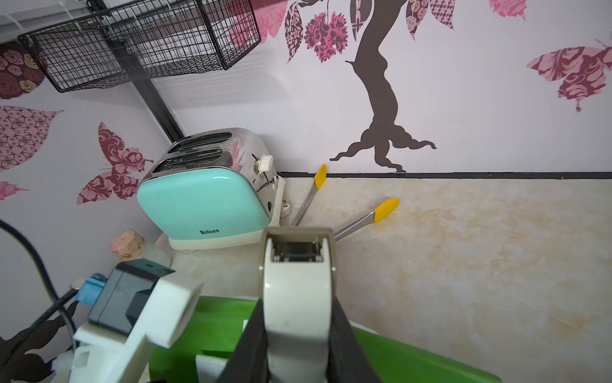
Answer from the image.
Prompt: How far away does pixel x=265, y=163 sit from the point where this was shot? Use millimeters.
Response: About 437 millimeters

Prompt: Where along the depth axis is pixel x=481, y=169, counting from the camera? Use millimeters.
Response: About 515 millimeters

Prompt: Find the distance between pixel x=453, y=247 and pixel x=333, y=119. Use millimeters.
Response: About 357 millimeters

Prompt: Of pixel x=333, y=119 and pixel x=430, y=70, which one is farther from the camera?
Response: Pixel x=333, y=119

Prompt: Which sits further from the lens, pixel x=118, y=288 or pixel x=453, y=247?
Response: Pixel x=453, y=247

